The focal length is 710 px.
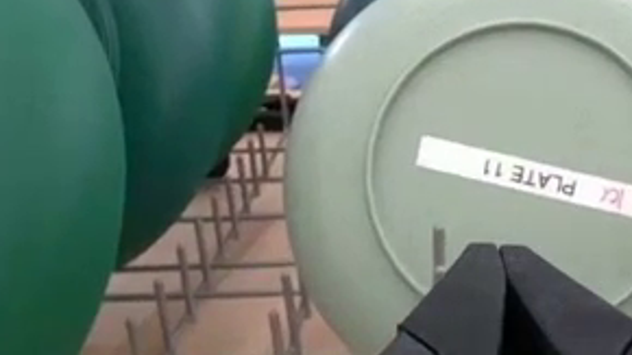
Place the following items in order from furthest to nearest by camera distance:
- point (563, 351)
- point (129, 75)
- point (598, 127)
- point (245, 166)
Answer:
point (245, 166)
point (129, 75)
point (598, 127)
point (563, 351)

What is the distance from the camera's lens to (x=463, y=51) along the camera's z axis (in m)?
0.25

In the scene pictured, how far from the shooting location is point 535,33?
0.24 meters

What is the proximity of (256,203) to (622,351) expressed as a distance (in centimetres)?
45.3

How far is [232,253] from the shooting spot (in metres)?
0.45

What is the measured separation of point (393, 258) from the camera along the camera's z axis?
25.0 centimetres

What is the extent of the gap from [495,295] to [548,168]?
0.17 metres

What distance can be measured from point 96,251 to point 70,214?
0.053ft

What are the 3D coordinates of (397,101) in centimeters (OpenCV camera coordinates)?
(3.0, -2.7, 25.3)

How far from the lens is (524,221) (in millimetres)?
239

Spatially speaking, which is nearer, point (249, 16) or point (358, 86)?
point (358, 86)

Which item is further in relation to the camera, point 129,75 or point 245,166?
point 245,166

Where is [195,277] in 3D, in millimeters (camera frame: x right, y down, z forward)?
(-68, 59, 435)

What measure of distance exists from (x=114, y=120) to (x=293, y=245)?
0.259 feet

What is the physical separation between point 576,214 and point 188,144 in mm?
212

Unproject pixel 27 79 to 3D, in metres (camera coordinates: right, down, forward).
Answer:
(-0.087, -0.030, 0.232)

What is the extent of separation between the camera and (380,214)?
0.829 ft

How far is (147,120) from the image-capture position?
36.6 centimetres

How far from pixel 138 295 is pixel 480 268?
350 mm

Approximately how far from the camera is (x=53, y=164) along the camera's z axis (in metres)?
0.23

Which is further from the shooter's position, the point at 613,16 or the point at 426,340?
the point at 613,16

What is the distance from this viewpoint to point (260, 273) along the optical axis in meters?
0.43

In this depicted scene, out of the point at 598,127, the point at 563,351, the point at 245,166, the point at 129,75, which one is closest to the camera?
the point at 563,351
